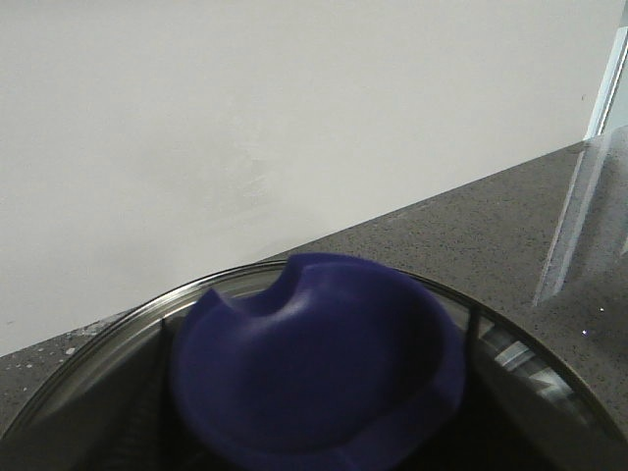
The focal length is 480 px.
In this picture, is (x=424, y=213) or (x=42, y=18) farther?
(x=424, y=213)

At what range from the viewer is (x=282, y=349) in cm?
9.7

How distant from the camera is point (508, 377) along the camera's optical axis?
0.080 m

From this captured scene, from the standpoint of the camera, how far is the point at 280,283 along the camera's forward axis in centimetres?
10.8

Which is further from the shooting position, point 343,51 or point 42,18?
point 343,51

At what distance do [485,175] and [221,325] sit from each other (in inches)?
20.48

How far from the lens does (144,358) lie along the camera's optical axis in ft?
0.271

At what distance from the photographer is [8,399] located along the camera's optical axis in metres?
0.318

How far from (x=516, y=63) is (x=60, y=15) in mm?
430

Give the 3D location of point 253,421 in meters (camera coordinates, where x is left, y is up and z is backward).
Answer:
(0.011, -0.037, -0.087)

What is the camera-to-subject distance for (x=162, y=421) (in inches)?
3.25

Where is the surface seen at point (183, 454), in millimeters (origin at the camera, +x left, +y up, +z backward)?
(24, -43, -87)

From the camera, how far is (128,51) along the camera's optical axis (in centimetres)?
30.7

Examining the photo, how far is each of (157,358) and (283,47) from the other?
31.8 centimetres

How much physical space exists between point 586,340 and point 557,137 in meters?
0.345

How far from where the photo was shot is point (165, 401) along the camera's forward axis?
8.4 centimetres

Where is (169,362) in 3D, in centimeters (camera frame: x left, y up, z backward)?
(2.6, -2.7, -8.7)

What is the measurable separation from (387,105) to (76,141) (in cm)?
26.0

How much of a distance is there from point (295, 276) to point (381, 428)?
37 mm

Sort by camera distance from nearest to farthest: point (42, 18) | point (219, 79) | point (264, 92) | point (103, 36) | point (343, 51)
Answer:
point (42, 18) → point (103, 36) → point (219, 79) → point (264, 92) → point (343, 51)

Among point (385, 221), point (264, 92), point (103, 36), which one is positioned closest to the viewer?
point (103, 36)

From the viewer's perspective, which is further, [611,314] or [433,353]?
[611,314]

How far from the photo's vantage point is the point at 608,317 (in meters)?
0.364
